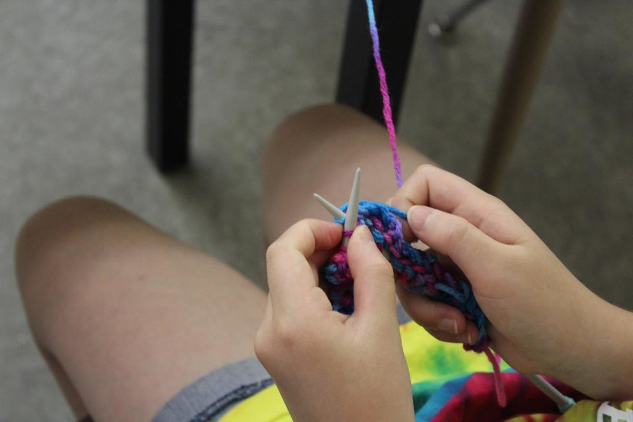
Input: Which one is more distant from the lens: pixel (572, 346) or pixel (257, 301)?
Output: pixel (257, 301)
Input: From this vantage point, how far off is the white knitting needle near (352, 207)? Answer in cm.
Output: 61.5 cm from the camera.
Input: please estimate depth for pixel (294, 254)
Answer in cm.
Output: Somewhere near 58.4 cm.
